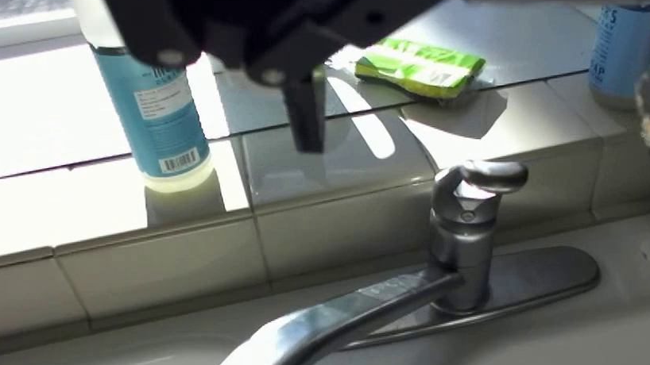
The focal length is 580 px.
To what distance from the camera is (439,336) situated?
1.330 ft

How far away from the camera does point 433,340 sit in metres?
0.405

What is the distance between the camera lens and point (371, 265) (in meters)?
0.471

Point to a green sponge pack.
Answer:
(422, 67)

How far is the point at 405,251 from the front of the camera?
18.61 inches

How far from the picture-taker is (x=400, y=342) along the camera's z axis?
408 mm
